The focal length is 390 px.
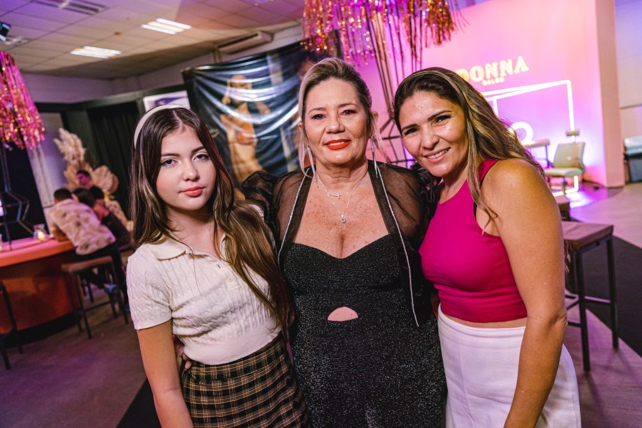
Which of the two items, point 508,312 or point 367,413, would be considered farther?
point 367,413

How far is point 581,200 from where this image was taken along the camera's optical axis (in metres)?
6.84

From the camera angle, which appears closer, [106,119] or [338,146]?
[338,146]

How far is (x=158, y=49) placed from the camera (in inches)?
347

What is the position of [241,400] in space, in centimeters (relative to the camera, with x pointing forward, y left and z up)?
(124, 26, -59)

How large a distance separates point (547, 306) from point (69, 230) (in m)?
5.17

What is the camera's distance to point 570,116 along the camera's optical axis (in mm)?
8031

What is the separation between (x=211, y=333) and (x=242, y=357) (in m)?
0.13

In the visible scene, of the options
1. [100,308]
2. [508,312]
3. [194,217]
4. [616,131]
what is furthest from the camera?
[616,131]

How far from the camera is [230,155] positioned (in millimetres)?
7672

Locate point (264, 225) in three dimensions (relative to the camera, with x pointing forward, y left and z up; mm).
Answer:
(1485, 216, -43)

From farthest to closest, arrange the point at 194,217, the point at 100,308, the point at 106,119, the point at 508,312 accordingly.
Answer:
the point at 106,119 > the point at 100,308 > the point at 194,217 > the point at 508,312

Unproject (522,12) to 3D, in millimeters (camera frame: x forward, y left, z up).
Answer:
(7844, -4055, 4049)

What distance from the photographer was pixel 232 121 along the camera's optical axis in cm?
751

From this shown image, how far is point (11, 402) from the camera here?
3.38 meters

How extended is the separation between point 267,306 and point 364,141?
2.28 feet

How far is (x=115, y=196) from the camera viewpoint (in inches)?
398

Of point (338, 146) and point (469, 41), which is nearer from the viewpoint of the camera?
point (338, 146)

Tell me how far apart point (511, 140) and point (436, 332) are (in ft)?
2.37

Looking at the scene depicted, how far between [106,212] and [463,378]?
18.6 feet

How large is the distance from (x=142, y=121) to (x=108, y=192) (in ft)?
30.9

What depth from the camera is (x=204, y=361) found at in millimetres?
1247

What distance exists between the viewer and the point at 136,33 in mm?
7449
